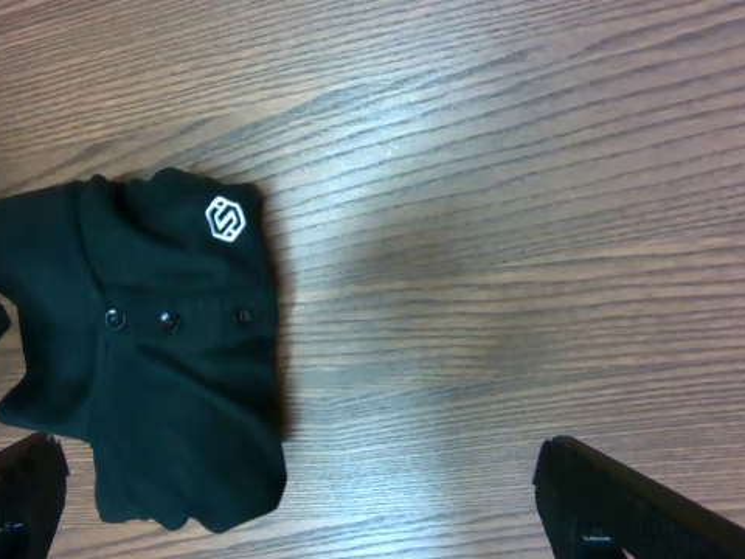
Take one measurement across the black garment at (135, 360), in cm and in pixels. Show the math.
True size ≈ 22.7 cm
Opposite edges: (106, 181), (163, 525)
Apparent size = √((163 − 106)² + (525 − 181)²) = 349 px
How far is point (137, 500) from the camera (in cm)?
32.8
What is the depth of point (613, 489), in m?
0.072
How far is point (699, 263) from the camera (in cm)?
28.3
